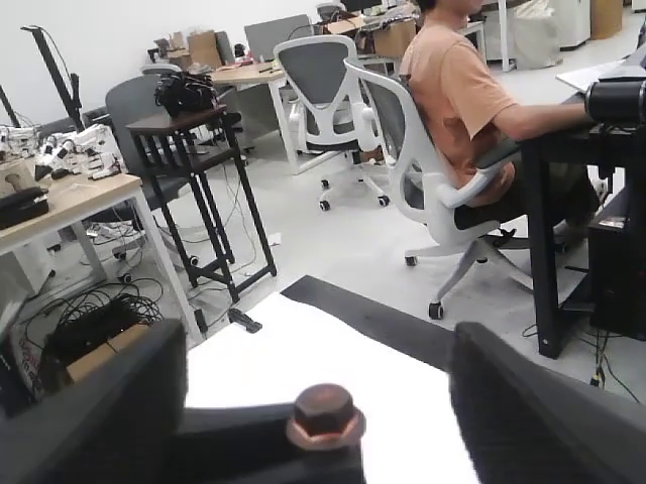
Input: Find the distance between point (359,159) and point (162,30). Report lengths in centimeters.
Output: 278 cm
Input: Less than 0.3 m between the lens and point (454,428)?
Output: No
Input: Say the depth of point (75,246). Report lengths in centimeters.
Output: 340 cm
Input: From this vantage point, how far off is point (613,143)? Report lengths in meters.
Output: 1.13 m
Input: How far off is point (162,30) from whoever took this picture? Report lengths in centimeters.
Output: 484 cm
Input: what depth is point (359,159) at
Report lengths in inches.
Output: 130 in
